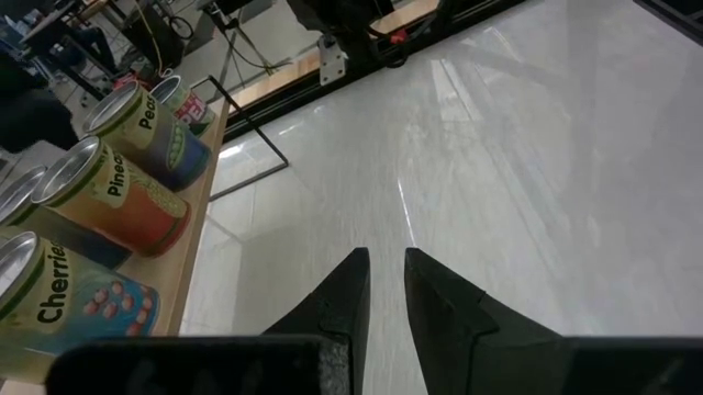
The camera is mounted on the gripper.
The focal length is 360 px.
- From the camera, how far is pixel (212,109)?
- 46 cm
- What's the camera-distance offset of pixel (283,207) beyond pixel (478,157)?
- 10 cm
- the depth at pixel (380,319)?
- 35 cm
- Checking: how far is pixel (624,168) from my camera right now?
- 33 cm
